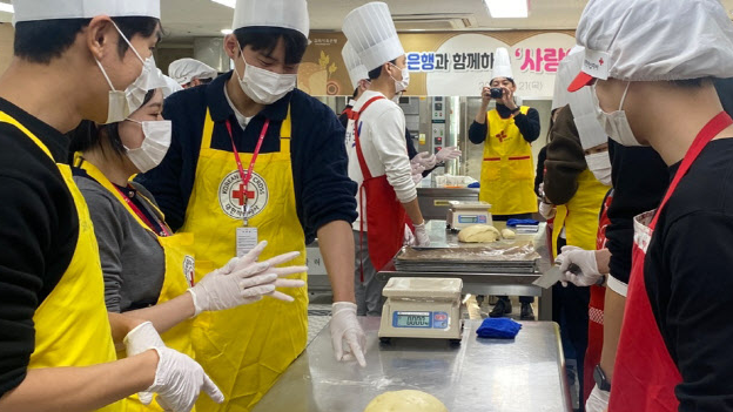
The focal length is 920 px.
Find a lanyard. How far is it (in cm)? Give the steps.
Position in the image: (251, 164)
Opposite edges: (244, 224), (264, 119)
Size in the image = √((264 - 244)² + (224 - 119)²) = 107 px
Real size ≈ 26.2 cm
Distance from the camera = focal length × real size / size in the image = 920 × 26.2 / 107 = 225.3 cm
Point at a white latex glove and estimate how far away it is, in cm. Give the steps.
Position in the image: (170, 377)
Opposite edges: (136, 325), (190, 411)
Size in the image = √((190 - 136)² + (411 - 325)²) = 102 px
Real size ≈ 16.5 cm
Distance from the camera = focal length × real size / size in the image = 920 × 16.5 / 102 = 148.8 cm
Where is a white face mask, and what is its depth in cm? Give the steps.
Position in the image: (134, 89)
Opposite edges: (119, 121), (138, 53)
Size in the image = √((138 - 119)² + (121 - 53)²) = 71 px
Real size ≈ 10.8 cm
Distance from the camera = focal length × real size / size in the image = 920 × 10.8 / 71 = 139.9 cm
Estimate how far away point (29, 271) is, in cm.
118.9
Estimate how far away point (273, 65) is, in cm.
227.3
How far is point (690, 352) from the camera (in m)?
1.129
